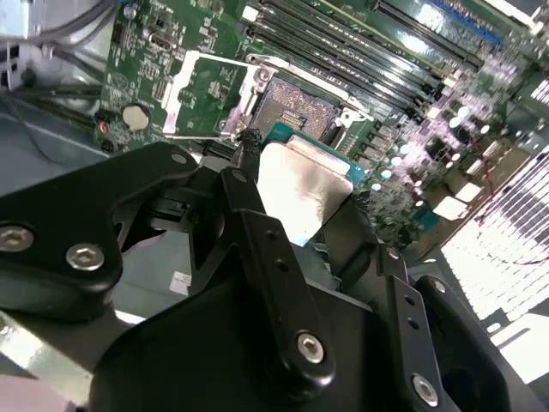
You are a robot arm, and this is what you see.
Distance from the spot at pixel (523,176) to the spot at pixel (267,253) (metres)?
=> approximately 0.321 m
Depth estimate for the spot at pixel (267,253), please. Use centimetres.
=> approximately 7.9 cm
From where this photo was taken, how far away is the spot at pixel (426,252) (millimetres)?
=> approximately 310 mm
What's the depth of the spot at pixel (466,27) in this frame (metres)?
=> approximately 0.226 m
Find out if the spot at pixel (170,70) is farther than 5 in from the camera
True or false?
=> true
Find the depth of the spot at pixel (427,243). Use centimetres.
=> approximately 31.2 cm
